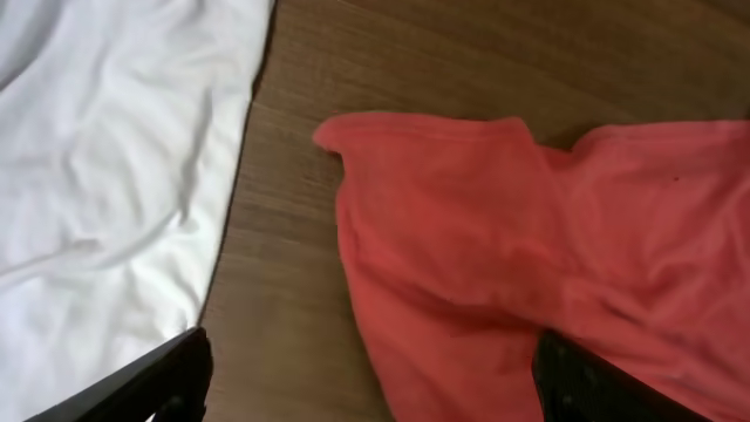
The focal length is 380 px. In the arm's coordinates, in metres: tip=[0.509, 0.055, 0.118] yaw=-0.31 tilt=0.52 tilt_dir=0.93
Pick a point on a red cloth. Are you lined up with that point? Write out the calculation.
Red cloth: at (511, 236)
Going straight down, the gripper lands at: (333, 278)
Offset right in the image ~ 0.110 m
Offset up in the image ~ 0.025 m
Image right, in the arm's axes = (cos(yaw), sin(yaw)) = (cos(-0.31), sin(-0.31)) = (0.952, -0.305)
Image up, in the arm's axes = (-sin(yaw), cos(yaw)) = (0.305, 0.952)
Move = offset right * image right + offset up * image up = 0.110 * (0.952, -0.305) + 0.025 * (0.305, 0.952) = (0.112, -0.010) m
Target = tip + move = (0.509, 0.055) + (0.112, -0.010) = (0.621, 0.045) m
Distance to move = sqrt(0.112**2 + (-0.010)**2) = 0.112 m
Lined up (within 0.02 m)? 0.112 >= 0.02, so no
